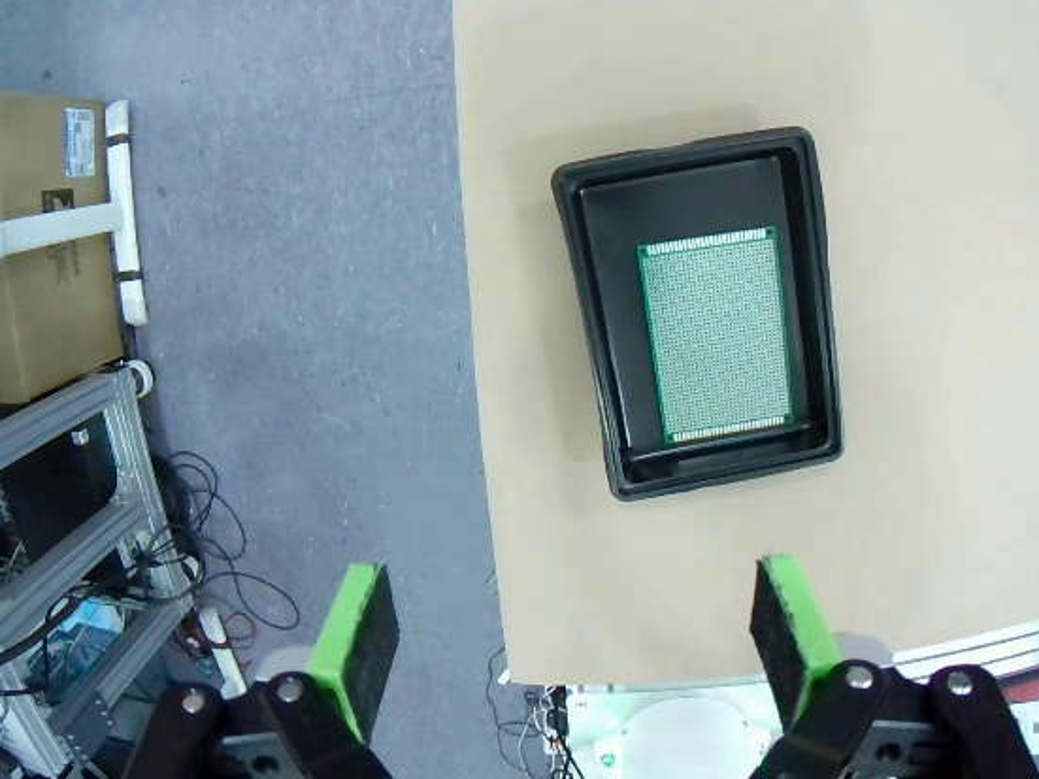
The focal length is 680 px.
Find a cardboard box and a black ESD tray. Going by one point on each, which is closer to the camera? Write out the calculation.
Cardboard box: at (51, 298), depth ≈ 106.1 cm
Black ESD tray: at (721, 185), depth ≈ 36.0 cm
Compare the depths: 36.0 < 106.1
Answer: black ESD tray
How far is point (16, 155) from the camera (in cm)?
91.5
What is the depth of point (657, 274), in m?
0.377
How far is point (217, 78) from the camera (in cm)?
116.8
